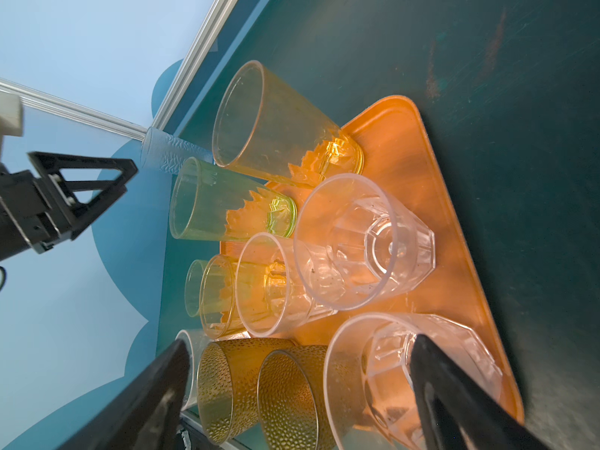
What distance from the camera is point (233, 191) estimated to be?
272mm

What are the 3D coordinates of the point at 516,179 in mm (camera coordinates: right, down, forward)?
(152, -30, 180)

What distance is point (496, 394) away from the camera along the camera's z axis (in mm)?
158

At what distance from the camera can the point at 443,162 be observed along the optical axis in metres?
0.216

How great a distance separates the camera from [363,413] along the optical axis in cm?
17.2

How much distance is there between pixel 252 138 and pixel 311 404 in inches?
9.13

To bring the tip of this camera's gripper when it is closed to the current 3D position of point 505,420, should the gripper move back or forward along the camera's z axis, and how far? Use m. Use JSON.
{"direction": "back", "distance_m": 0.033}

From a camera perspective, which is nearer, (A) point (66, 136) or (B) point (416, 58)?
(B) point (416, 58)

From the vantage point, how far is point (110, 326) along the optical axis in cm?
67.7

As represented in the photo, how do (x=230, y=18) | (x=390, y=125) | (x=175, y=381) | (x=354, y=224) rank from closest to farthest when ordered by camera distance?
(x=175, y=381) < (x=354, y=224) < (x=390, y=125) < (x=230, y=18)

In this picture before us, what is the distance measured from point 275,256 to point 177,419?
184 mm

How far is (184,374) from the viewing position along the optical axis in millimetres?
96

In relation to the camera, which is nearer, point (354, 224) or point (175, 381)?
point (175, 381)

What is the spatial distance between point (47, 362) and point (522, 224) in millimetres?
901

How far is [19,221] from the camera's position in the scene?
21.0 centimetres

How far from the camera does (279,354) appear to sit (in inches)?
8.74

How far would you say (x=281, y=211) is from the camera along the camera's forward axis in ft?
1.118

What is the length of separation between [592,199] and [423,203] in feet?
0.314

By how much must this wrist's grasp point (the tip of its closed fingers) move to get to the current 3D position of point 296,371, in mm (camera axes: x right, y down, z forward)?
(0, 87, 156)

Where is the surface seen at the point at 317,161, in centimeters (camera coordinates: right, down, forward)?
(1.5, -5.5, 22.9)

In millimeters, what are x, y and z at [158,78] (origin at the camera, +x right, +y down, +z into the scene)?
(-393, -381, 664)

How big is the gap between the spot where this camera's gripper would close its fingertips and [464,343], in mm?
123

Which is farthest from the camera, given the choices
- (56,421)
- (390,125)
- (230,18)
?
(56,421)

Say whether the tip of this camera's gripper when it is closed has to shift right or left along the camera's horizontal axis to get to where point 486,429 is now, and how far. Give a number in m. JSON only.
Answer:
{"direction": "right", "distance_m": 0.048}

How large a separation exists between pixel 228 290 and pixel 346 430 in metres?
0.196

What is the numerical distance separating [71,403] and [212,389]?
24.05 inches

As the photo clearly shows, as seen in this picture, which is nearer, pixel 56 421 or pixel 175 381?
pixel 175 381
